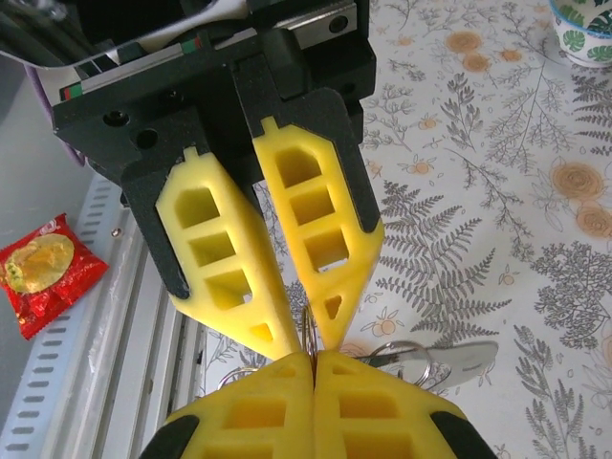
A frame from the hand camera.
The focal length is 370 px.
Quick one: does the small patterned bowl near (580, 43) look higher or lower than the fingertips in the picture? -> higher
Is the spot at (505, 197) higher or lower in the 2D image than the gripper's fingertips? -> higher
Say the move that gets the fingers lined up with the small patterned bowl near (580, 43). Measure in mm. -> 259 millimeters to the right; 83 millimeters up
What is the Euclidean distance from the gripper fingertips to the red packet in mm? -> about 330 millimeters
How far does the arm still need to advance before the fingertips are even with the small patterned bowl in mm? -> about 319 millimeters
